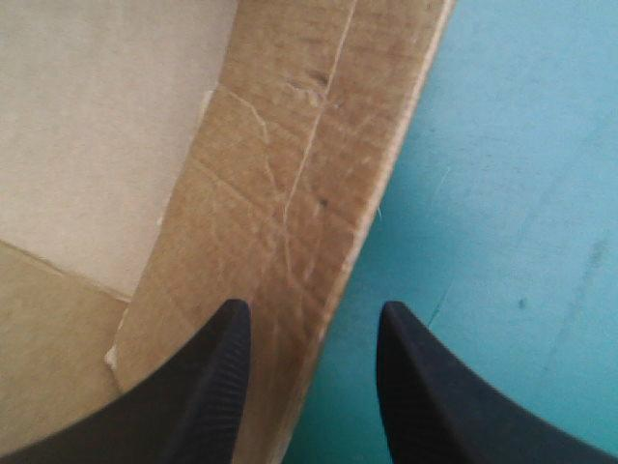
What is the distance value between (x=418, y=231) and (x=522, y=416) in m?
0.153

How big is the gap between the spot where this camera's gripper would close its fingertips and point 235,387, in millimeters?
27

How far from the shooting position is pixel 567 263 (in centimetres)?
21.3

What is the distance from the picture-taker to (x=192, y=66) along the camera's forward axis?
22.6cm

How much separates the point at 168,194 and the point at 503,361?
17.5 cm

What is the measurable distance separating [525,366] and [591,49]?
14.2cm

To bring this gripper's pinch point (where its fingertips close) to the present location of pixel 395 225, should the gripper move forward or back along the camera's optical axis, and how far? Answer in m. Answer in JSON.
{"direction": "forward", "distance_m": 0.102}

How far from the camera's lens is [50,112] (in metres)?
0.220

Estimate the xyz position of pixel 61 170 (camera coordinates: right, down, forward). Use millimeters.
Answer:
(-115, -18, 225)

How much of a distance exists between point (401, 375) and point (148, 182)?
0.566 ft

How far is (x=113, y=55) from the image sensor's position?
0.729 feet

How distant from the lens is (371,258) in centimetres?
22.7

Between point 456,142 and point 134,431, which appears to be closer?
point 134,431

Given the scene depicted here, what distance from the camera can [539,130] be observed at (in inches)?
8.33

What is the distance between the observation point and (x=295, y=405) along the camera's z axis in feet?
0.392

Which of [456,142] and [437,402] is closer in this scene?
[437,402]

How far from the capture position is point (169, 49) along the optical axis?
22.5cm

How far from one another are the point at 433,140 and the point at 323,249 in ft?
0.384

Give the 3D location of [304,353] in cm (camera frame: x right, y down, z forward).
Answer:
(-0.1, 3.6, 11.9)

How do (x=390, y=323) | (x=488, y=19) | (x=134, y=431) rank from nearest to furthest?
(x=134, y=431) < (x=390, y=323) < (x=488, y=19)

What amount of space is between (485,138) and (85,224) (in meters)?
0.191

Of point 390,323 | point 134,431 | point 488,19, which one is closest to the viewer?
point 134,431

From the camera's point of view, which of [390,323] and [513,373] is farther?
[513,373]

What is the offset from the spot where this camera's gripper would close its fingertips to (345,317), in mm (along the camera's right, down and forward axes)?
(17, 20, 109)

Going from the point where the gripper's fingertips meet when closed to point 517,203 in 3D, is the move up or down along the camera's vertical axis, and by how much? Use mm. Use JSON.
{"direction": "up", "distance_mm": 35}

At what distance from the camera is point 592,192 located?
210 mm

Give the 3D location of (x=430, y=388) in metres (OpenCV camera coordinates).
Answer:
(0.021, 0.030, 0.081)
